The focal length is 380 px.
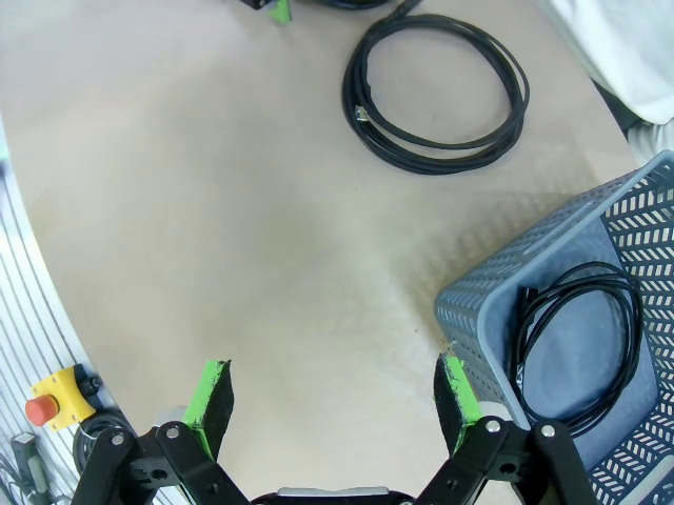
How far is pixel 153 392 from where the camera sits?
305 mm

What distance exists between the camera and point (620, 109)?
321 millimetres

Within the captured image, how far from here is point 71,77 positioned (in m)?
0.31

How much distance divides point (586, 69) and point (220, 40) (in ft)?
1.27

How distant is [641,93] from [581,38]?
9.2 cm

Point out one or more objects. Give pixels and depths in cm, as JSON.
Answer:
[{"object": "emergency-stop button", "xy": [42, 406], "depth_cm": 35.4}]

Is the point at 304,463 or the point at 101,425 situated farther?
the point at 101,425

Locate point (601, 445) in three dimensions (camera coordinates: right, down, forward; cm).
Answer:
(29.4, 20.6, 31.2)

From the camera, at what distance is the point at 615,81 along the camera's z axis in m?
0.30

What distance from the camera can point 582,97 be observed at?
1.048 ft

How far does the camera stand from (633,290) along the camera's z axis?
0.29 m

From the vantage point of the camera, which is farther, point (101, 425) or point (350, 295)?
point (101, 425)

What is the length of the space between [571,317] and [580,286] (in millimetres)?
42

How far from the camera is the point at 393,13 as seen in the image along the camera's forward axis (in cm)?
30.5

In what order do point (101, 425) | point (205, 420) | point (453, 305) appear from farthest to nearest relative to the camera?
point (101, 425) → point (453, 305) → point (205, 420)

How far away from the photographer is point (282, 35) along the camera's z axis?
313mm

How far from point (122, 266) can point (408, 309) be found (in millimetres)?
255

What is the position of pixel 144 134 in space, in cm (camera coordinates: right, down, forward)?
(-17.8, -11.7, 30.8)
